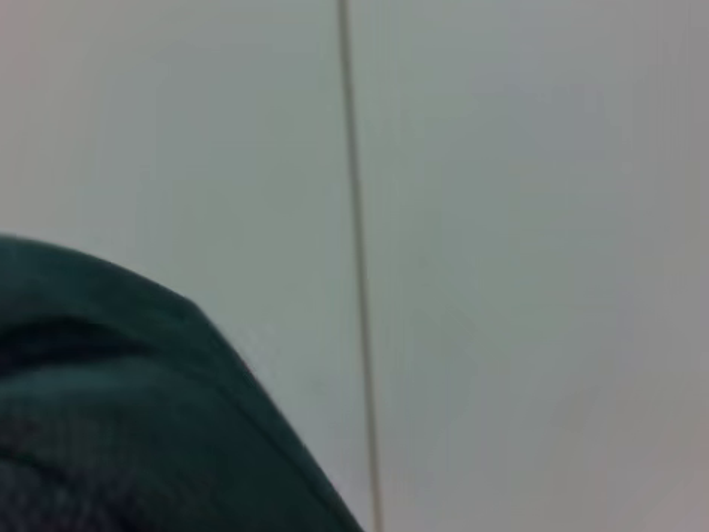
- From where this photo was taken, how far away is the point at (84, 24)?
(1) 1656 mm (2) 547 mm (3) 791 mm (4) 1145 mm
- 2
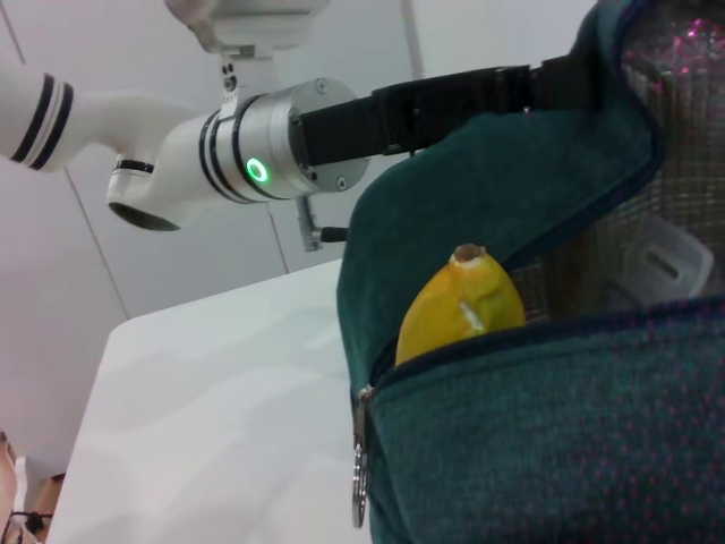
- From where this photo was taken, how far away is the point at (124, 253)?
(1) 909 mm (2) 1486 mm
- 2
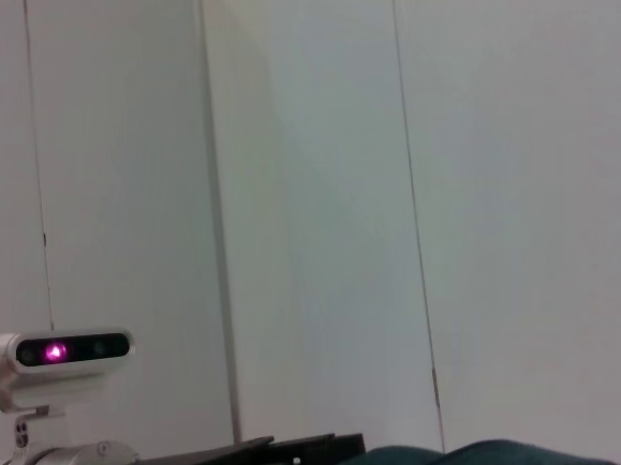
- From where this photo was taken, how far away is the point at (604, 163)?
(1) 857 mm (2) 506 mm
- 2
